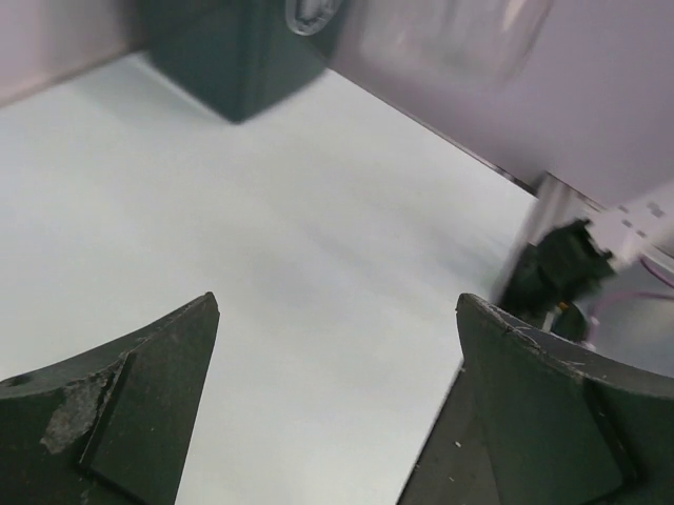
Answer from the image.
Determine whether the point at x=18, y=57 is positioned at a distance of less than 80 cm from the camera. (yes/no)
Yes
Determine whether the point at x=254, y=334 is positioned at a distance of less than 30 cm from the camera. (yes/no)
No
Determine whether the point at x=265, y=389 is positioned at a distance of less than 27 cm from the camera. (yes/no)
No
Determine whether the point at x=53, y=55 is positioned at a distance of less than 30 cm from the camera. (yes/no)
No
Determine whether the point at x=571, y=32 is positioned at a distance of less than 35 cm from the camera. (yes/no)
No
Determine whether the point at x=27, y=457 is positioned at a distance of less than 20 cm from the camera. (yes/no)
Yes
